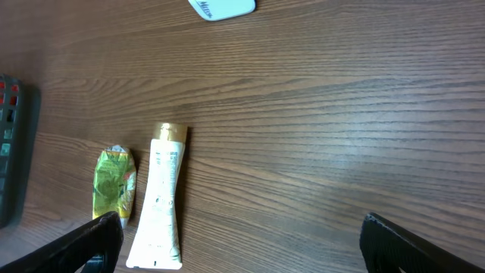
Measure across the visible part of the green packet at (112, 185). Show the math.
True span ≈ 6.5 cm
Endpoints: (93, 183), (135, 188)
Span in the image = √((135 − 93)² + (188 − 183)²) = 42 px
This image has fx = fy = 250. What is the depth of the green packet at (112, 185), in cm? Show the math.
Distance from the camera = focal length × true span ÷ span in the image = 250 × 6.5 ÷ 42 = 38.7 cm
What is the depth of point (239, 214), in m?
0.327
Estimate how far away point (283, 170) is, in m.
0.308
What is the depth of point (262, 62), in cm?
33.5
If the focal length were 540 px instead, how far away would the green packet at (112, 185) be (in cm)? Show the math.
Distance from the camera = focal length × true span ÷ span in the image = 540 × 6.5 ÷ 42 = 83.6 cm
